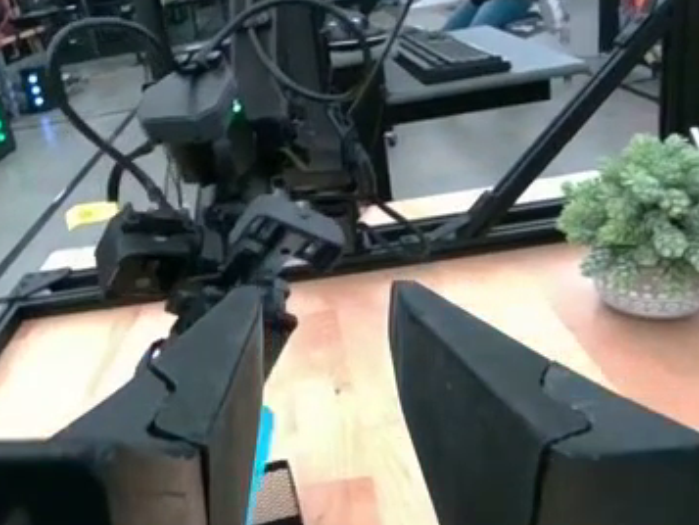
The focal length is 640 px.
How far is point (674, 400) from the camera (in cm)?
43.6
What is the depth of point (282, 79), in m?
0.479
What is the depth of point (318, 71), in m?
0.585
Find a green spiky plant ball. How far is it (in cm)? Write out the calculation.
Pixel: (668, 216)
Edge pixels: (662, 286), (681, 138)
Apparent size = √((681 − 662)² + (286 − 138)²) = 149 px
Real size ≈ 11.7 cm
Depth = focal length × real size ÷ apparent size = 640 × 11.7 ÷ 149 = 50.3 cm
